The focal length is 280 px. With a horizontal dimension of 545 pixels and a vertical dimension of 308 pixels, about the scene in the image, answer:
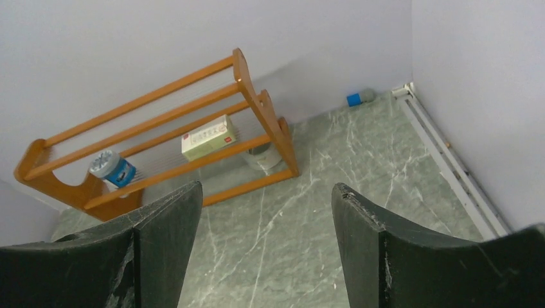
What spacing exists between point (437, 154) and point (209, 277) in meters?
0.547

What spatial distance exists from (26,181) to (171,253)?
0.622 metres

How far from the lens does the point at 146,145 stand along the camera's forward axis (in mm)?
662

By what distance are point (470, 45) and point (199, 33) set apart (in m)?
0.477

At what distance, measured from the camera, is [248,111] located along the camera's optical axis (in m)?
0.624

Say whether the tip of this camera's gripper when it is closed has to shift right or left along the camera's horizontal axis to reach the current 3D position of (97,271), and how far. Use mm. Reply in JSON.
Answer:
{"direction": "left", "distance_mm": 36}

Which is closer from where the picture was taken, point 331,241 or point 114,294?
point 114,294

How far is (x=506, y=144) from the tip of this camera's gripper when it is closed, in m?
0.423

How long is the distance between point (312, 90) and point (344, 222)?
0.614m

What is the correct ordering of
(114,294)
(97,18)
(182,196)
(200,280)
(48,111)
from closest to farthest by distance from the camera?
1. (114,294)
2. (182,196)
3. (97,18)
4. (200,280)
5. (48,111)

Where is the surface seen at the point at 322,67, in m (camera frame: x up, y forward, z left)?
(0.200, 0.655, -0.107)

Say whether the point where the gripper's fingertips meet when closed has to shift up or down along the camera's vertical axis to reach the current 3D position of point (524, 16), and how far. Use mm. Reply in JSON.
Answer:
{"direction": "up", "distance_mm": 166}

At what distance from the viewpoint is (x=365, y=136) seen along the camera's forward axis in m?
0.665

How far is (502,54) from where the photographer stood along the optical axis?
349 mm

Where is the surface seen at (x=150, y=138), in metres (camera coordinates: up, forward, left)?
(0.035, 0.669, 0.305)

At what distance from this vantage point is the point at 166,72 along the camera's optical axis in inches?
24.39

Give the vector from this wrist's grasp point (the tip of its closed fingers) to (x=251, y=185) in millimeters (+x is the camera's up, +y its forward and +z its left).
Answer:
(-60, 527, 57)

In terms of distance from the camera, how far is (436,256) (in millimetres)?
53

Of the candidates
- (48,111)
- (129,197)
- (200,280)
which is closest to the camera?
(200,280)

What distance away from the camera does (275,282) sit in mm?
540

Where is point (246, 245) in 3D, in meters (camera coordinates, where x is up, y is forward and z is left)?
(-0.203, 0.610, 0.068)

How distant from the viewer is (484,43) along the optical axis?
375 mm

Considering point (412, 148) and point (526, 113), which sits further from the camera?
point (412, 148)

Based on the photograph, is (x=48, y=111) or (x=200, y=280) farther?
(x=48, y=111)

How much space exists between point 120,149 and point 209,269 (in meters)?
0.369

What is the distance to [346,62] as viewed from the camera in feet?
2.137

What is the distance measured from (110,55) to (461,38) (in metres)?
0.648
